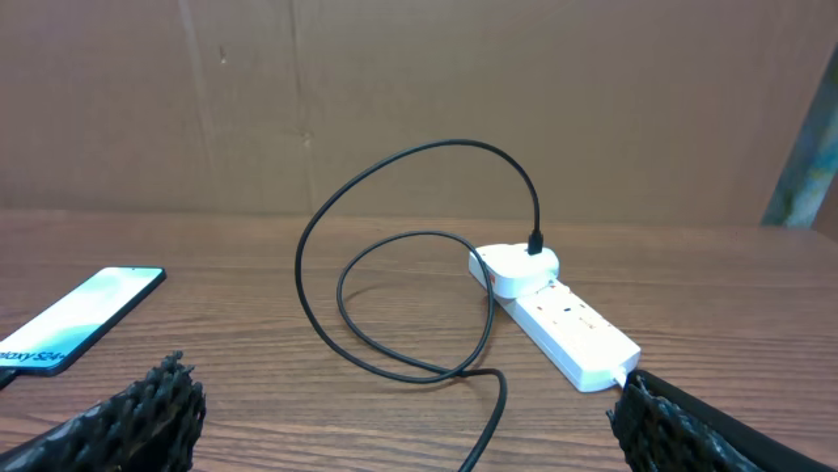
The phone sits 16.7 in from the gripper's fingertips.
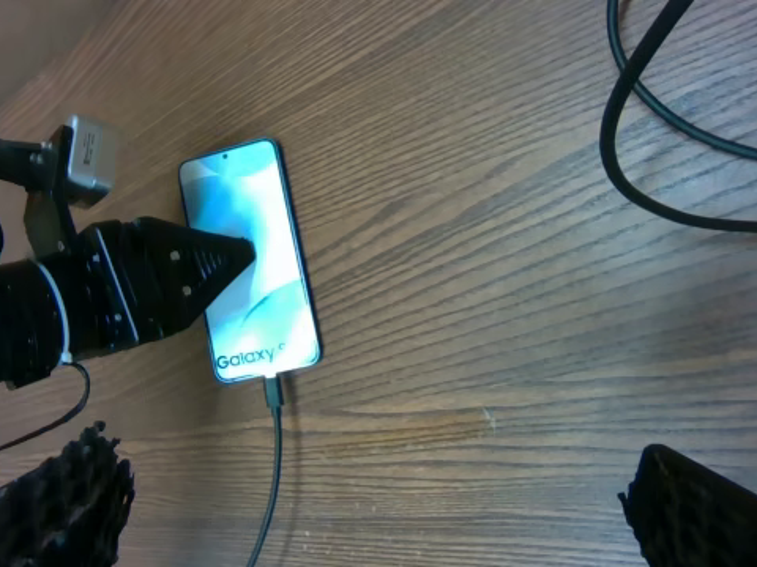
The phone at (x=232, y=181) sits 12.4 in from the gripper's fingertips.
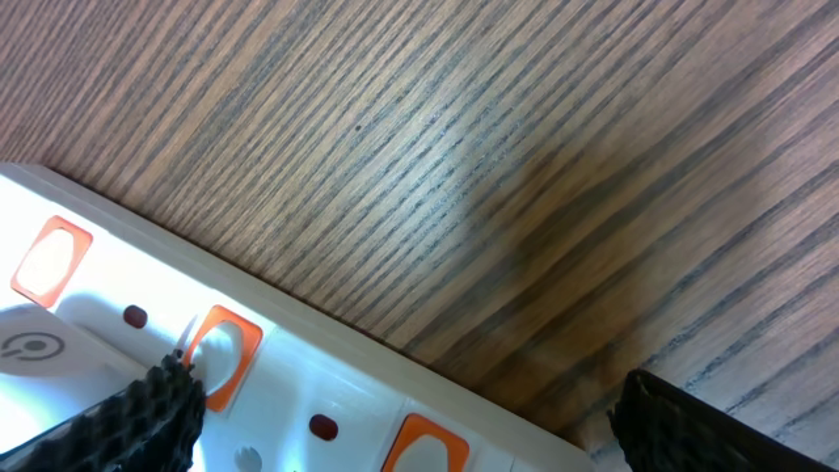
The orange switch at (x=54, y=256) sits 3.9 in from the gripper's fingertips.
